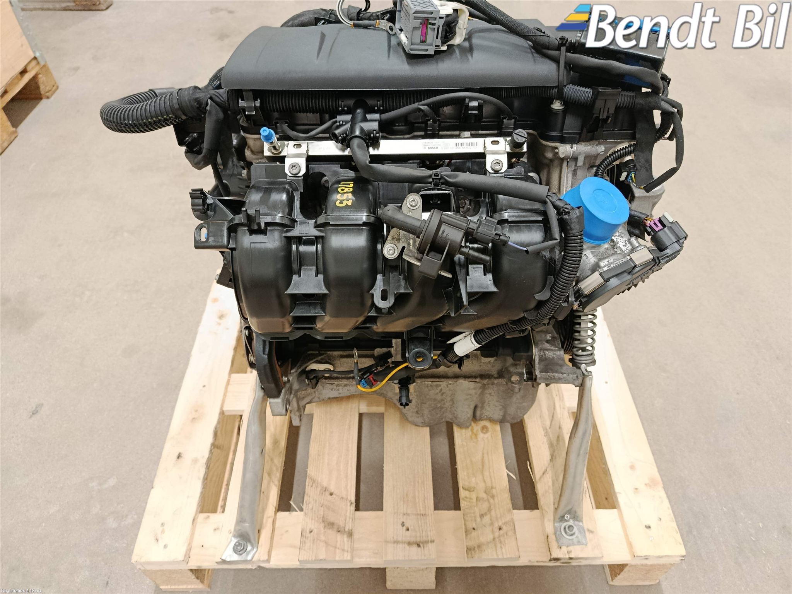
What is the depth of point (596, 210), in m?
0.582
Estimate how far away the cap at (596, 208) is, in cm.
59.9
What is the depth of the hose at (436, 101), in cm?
55.8
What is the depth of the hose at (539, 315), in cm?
58.3
